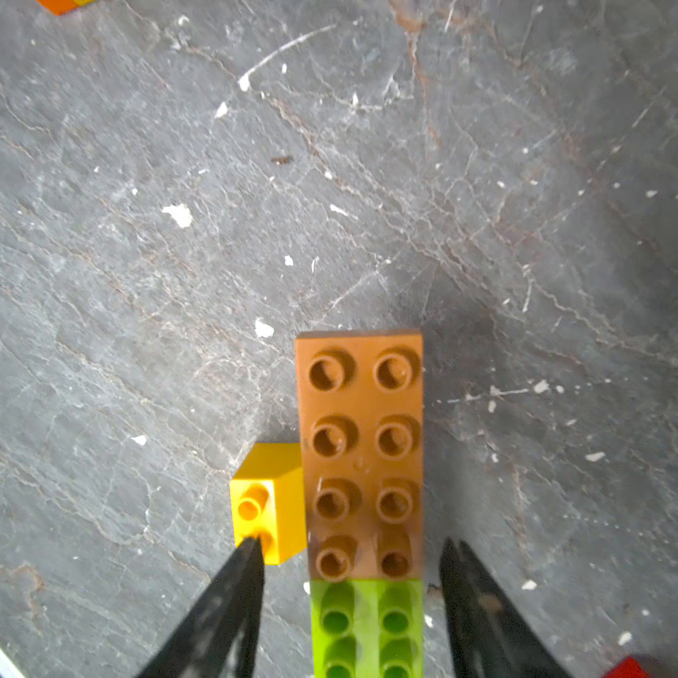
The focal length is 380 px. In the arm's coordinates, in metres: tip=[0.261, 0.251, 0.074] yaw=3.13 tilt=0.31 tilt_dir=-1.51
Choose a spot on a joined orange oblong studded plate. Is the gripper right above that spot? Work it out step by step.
Joined orange oblong studded plate: at (357, 373)
Spot straight below the gripper: (361, 545)
Gap right in the picture ≈ -0.001 m
Gap up in the picture ≈ 0.043 m
Picture right, in the arm's axes = (cos(yaw), sin(yaw)) = (cos(3.13), sin(3.13)) = (-1.000, 0.012)
Picture up, in the arm's axes = (-sin(yaw), cos(yaw)) = (-0.012, -1.000)
Move = gap right × picture right + gap up × picture up = -0.001 × (-1.000, 0.012) + 0.043 × (-0.012, -1.000) = (0.000, -0.043) m
Target = tip + move = (0.261, 0.251) + (0.000, -0.043) = (0.261, 0.208) m
Length of the move = √(0.000² + (-0.043)²) = 0.043 m
Lined up (within 0.02 m)? 0.043 ≥ 0.02, so no
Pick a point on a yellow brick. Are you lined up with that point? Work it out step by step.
Yellow brick: at (267, 483)
Spot straight below the gripper: (361, 545)
Gap right in the picture ≈ -0.034 m
Gap up in the picture ≈ -0.002 m
Picture right, in the arm's axes = (cos(yaw), sin(yaw)) = (cos(3.13), sin(3.13)) = (-1.000, 0.012)
Picture up, in the arm's axes = (-sin(yaw), cos(yaw)) = (-0.012, -1.000)
Move = gap right × picture right + gap up × picture up = -0.034 × (-1.000, 0.012) + (-0.002) × (-0.012, -1.000) = (0.034, 0.002) m
Target = tip + move = (0.261, 0.251) + (0.034, 0.002) = (0.295, 0.253) m
Length of the move = √(0.034² + 0.002²) = 0.034 m
Lined up (within 0.02 m)? 0.034 ≥ 0.02, so no
